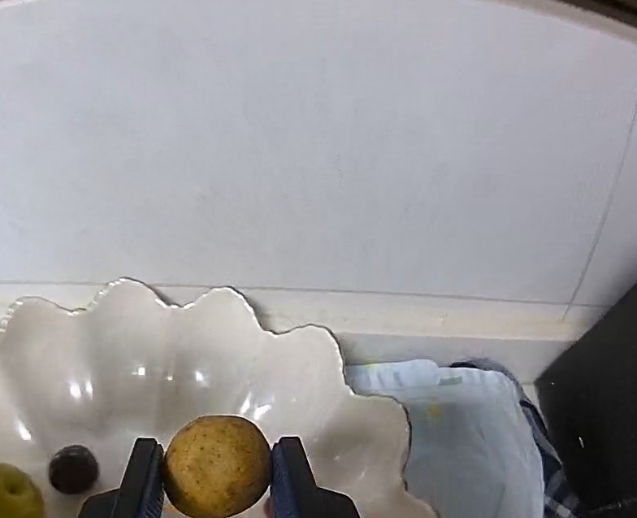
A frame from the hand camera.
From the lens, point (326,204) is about 27.7 centimetres away.
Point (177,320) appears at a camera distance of 28.0 centimetres.
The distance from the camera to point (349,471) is 22.6 centimetres.
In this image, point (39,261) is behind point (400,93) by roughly 4.3 centimetres.
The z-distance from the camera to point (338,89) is 23.9 centimetres.
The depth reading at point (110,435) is 25.8 centimetres.
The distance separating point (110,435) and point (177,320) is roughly 7.9 centimetres.
